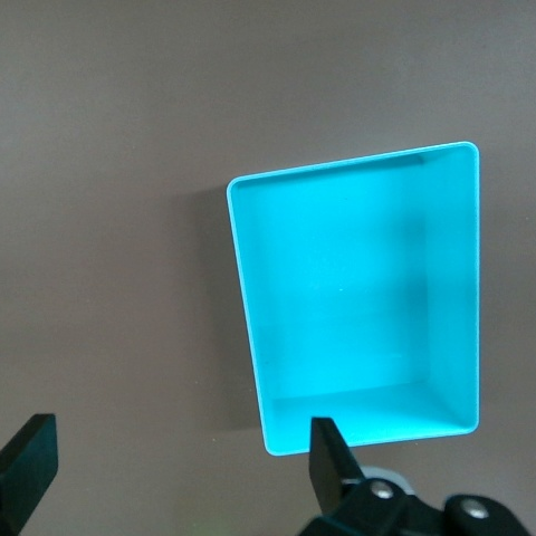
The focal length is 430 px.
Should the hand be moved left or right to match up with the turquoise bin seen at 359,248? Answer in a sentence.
Compared with the jaws, the turquoise bin seen at 359,248 is off to the right.
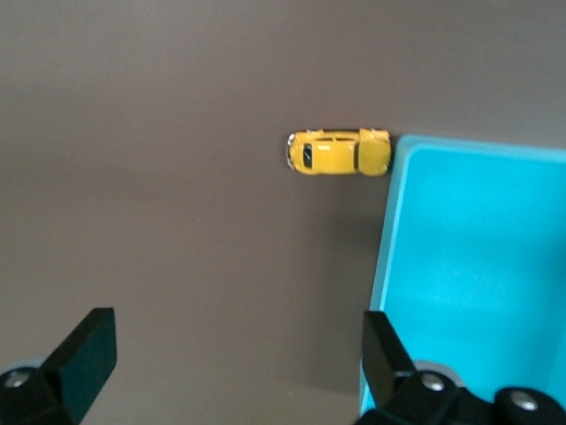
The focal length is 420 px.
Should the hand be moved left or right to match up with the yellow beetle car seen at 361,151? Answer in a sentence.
Compared with the jaws, the yellow beetle car seen at 361,151 is off to the right.
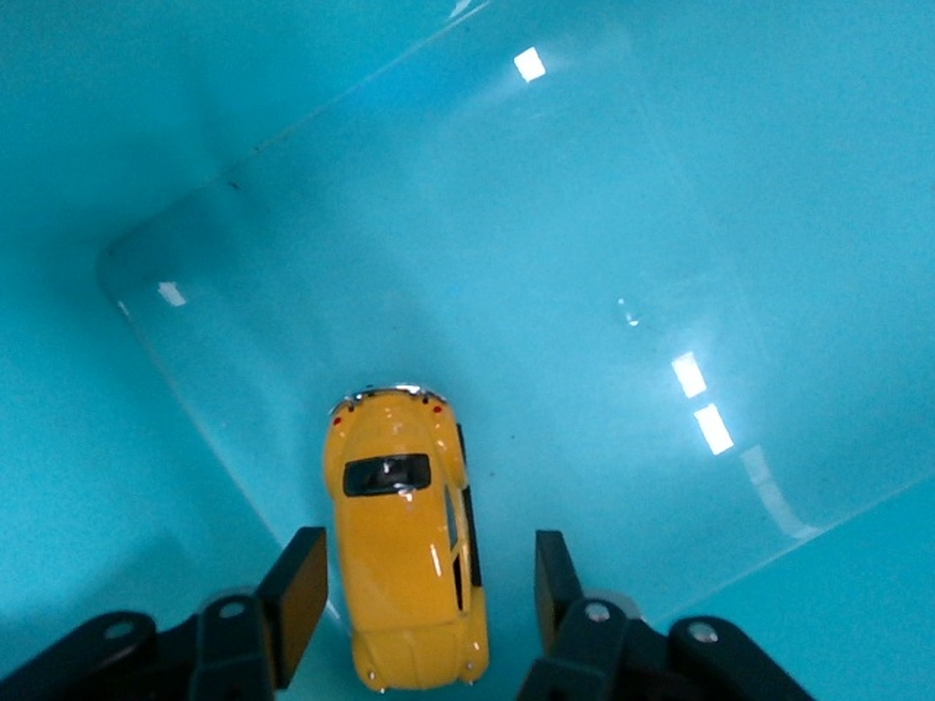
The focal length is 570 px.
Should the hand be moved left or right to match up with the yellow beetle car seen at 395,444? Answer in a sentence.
Compared with the jaws, the yellow beetle car seen at 395,444 is off to the left.
